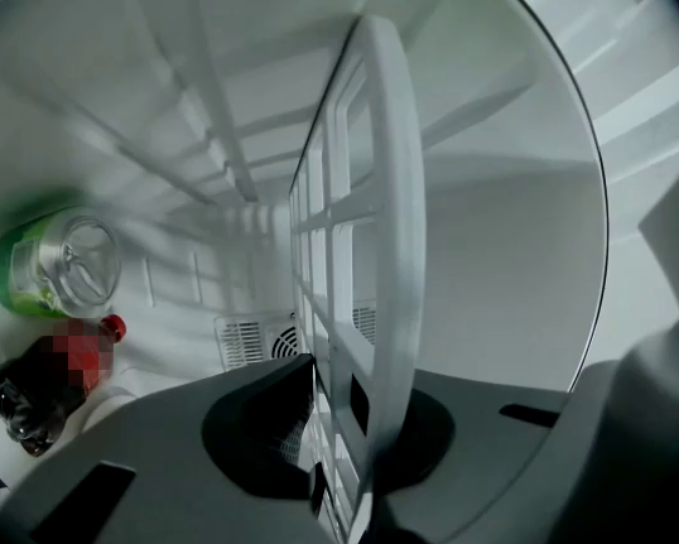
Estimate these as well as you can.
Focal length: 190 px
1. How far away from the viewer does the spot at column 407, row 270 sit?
Depth: 0.032 m.
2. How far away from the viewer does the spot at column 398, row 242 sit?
Depth: 0.031 m.
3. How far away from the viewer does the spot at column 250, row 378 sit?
Depth: 0.055 m.
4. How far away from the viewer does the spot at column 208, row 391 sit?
Depth: 0.044 m.
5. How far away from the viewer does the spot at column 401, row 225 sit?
Depth: 0.030 m.
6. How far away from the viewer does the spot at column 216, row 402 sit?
Depth: 0.041 m.
